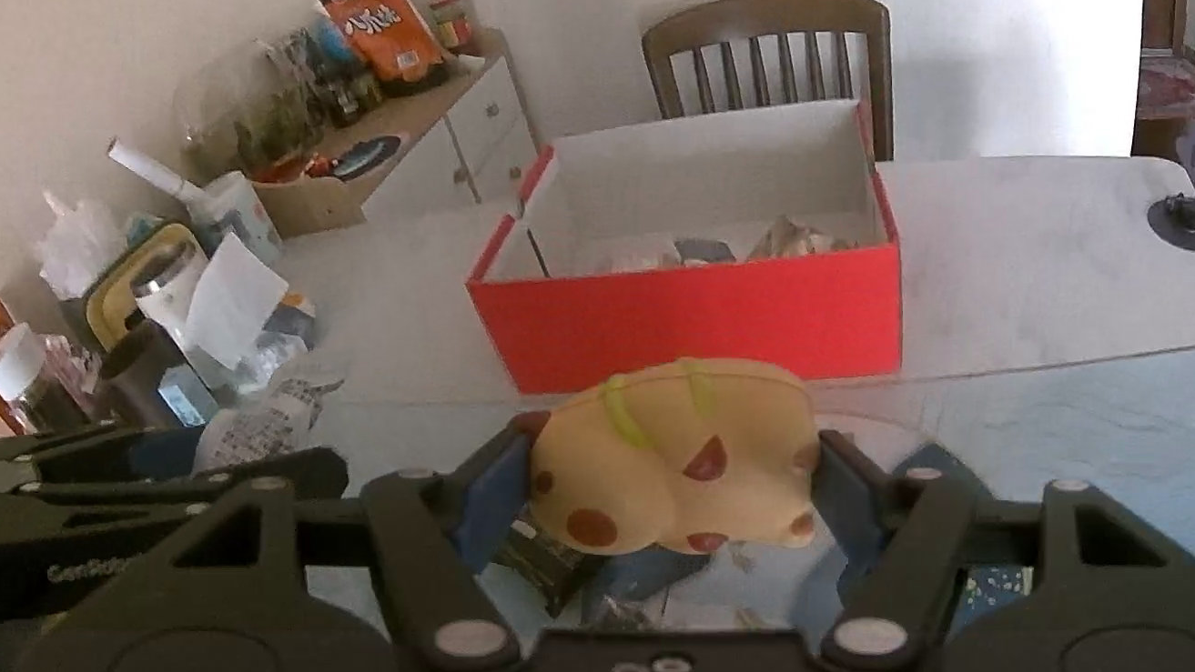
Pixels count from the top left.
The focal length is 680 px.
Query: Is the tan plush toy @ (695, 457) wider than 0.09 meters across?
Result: No
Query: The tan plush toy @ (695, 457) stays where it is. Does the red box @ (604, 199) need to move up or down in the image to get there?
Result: Down
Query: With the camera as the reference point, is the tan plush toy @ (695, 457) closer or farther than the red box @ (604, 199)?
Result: Closer
